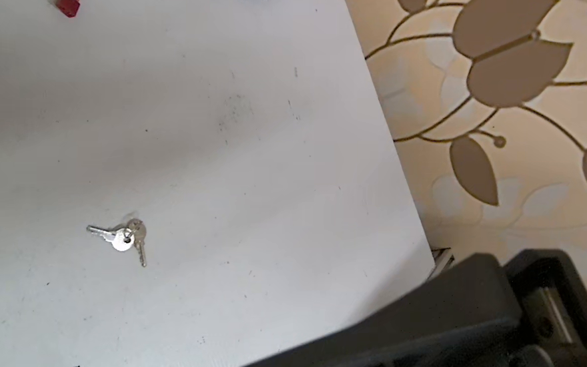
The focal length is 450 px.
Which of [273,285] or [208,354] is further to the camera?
[273,285]

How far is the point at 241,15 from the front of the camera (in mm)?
469

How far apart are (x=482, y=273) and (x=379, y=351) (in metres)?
0.036

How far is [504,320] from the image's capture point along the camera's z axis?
11.5 centimetres

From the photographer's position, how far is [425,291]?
0.122 meters

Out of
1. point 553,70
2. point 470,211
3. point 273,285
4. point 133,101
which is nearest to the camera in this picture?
point 133,101

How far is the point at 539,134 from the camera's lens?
1.967 feet

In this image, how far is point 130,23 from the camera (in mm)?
371

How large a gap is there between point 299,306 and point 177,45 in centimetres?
25.7

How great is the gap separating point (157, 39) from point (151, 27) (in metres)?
0.010

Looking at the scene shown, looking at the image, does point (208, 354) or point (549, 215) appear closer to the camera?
point (208, 354)

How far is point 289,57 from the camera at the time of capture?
20.26 inches

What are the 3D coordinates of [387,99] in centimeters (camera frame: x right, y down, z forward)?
(15.6, -12.8, 71.8)

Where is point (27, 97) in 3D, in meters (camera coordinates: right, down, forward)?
(-0.175, -0.054, 0.303)

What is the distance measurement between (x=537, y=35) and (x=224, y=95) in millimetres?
423

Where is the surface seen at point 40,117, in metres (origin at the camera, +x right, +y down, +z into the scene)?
(-0.168, -0.042, 0.306)

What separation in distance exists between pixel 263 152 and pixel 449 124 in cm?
35.2

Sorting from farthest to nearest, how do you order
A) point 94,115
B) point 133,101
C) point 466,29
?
1. point 466,29
2. point 133,101
3. point 94,115

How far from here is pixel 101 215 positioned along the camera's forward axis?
32.2 centimetres

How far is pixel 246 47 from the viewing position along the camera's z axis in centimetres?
46.5

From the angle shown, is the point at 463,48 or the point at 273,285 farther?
the point at 463,48

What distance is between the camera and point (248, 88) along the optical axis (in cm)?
45.5

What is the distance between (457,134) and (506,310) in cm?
59.4
